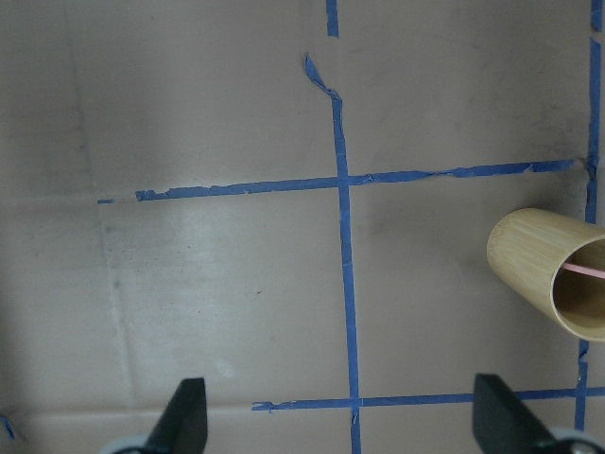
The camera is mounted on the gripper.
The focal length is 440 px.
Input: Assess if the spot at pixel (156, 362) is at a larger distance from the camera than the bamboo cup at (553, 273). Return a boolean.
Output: True
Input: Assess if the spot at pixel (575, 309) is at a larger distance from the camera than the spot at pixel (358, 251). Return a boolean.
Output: False
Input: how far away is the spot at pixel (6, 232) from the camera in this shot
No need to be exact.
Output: 457 mm
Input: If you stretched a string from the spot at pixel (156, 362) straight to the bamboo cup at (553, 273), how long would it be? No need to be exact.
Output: 395 mm
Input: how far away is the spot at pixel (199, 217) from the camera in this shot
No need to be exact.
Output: 444 mm
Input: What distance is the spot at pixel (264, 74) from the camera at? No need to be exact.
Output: 415 mm
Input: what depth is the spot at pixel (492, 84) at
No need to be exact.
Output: 406 mm
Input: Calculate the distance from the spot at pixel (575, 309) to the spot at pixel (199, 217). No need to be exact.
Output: 349 mm
